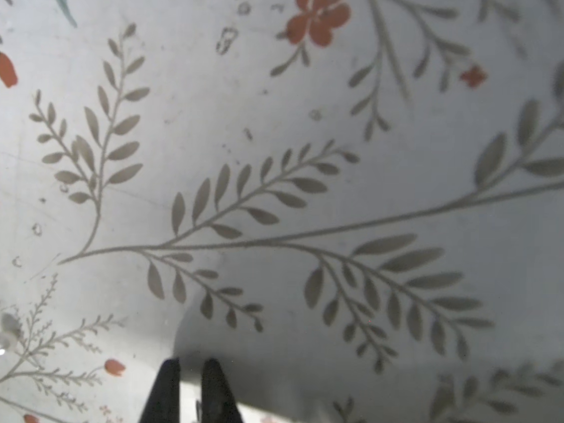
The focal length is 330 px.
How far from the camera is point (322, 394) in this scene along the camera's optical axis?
96 millimetres

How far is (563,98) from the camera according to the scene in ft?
0.256

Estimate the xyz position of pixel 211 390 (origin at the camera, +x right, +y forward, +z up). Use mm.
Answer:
(-17, 81, -40)

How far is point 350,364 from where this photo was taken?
0.093 meters

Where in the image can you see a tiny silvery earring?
(198, 419)

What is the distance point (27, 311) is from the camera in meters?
0.095

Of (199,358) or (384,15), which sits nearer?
(384,15)

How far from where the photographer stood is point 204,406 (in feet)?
0.272

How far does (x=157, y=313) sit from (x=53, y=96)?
6.5cm

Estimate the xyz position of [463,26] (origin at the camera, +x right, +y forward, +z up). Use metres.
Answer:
(0.034, 0.075, 0.034)

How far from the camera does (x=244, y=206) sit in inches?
3.33

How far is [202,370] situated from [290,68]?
0.245ft

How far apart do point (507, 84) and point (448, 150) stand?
0.015 metres

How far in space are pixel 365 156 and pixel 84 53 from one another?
7.4 cm

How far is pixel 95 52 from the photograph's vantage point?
76mm

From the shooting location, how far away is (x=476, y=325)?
0.090 meters
